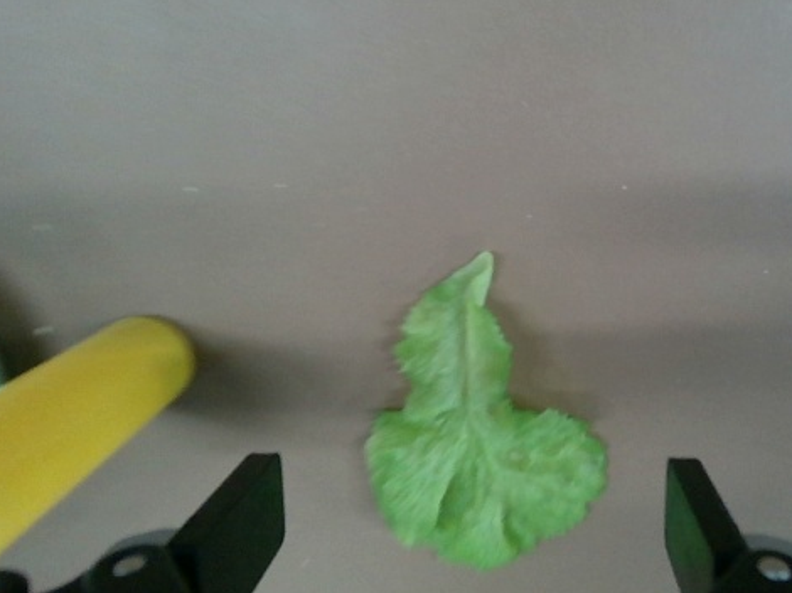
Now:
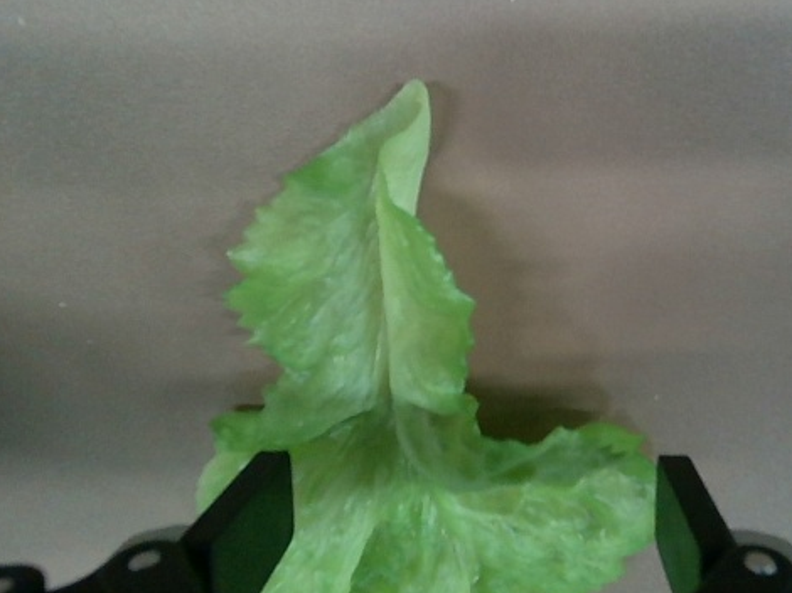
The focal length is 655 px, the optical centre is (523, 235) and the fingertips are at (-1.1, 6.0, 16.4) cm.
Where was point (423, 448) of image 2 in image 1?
[481, 428]
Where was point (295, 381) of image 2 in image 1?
[420, 391]
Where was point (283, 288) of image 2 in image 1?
[420, 344]
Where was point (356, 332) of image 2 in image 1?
[452, 366]
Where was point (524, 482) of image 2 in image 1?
[531, 452]
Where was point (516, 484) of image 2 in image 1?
[527, 453]
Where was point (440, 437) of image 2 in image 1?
[491, 419]
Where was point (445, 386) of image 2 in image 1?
[495, 389]
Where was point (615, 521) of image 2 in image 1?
[580, 476]
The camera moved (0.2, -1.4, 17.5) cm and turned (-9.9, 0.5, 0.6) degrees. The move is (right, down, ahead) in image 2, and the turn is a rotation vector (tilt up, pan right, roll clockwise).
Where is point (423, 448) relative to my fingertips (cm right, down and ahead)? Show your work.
Match in image 1: (481, 428)
Lens distortion: small
Corrected for the turn = (481, 428) rotated by (9.9, -0.5, -0.6) degrees = (478, 310)
Disparity in y = 310 - 448 = -138 px
Pixels from centre = 310 - 235 = 75 px
Depth = (focal length * move down - pixels from centre * move ahead) / disparity = (655 * (-1.4) - 75 * 17.5) / (-138) = (-917 - 1312.5) / (-138) = -2229.5 / (-138) = 16.2 cm
Right of the camera = (x - centre x) * depth / focal length = (423 - 523) * 16.2 / 655 = -2.5 cm
Down from the camera = (y - centre y) * depth / focal length = (448 - 235) * 16.2 / 655 = 5.3 cm
Offset = (right, down, depth) - fingertips = (-2.5, 5.3, 16.2) - (-1.1, 6.0, 16.4) = (-1.4, -0.7, -0.2) cm
Between the fingers? yes
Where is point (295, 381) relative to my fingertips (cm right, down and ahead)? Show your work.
Match in image 1: (420, 391)
Lens distortion: small
Corrected for the turn = (420, 391) rotated by (9.9, -0.5, -0.6) degrees = (418, 276)
Disparity in x = 418 - 295 = 123 px
Pixels from centre = 418 - 523 = -105 px
Depth = (focal length * move right - pixels from centre * move ahead) / disparity = (655 * 0.2 - (-105) * 17.5) / 123 = (131 - (-1837.5)) / 123 = 1968.5 / 123 = 16.0 cm
Right of the camera = (x - centre x) * depth / focal length = (295 - 523) * 16.0 / 655 = -5.6 cm
Down from the camera = (y - centre y) * depth / focal length = (381 - 235) * 16.0 / 655 = 3.6 cm
Offset = (right, down, depth) - fingertips = (-5.6, 3.6, 16.0) - (-1.1, 6.0, 16.4) = (-4.5, -2.4, -0.4) cm
Between the fingers? no
